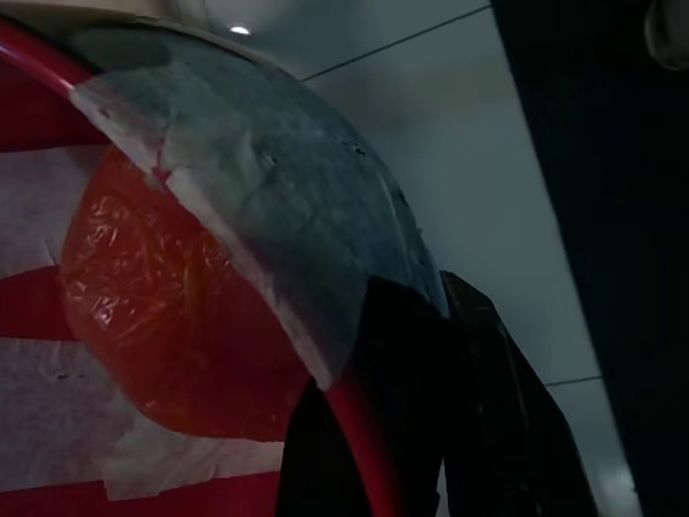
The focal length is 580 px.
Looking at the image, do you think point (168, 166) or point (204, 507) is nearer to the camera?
point (168, 166)

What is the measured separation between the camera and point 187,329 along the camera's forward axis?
126 mm

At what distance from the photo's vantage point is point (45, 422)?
14.5 cm

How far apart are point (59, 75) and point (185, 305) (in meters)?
0.074

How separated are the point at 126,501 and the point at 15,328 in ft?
0.164

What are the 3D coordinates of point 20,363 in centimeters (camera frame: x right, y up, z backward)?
(-7.9, -2.5, -14.4)

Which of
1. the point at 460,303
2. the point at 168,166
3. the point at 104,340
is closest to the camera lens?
the point at 168,166

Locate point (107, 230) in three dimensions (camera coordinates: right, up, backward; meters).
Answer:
(-0.051, 0.006, -0.126)

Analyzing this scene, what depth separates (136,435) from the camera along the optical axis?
0.149 meters

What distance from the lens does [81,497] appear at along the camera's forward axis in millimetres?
143

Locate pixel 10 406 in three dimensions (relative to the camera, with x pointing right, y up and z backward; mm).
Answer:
(-80, -35, -142)

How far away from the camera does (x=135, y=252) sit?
126mm

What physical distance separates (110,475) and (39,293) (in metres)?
0.048

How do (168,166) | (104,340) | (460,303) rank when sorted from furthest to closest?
(104,340) > (460,303) > (168,166)

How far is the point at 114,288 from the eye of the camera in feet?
0.414

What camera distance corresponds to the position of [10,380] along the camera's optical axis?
143 millimetres

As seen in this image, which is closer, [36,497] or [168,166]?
[168,166]

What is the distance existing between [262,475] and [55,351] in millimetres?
60

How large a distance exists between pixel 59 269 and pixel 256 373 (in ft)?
0.163

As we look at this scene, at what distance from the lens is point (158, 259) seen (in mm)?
125

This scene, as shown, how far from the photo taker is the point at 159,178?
2.22 inches

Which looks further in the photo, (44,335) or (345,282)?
(44,335)
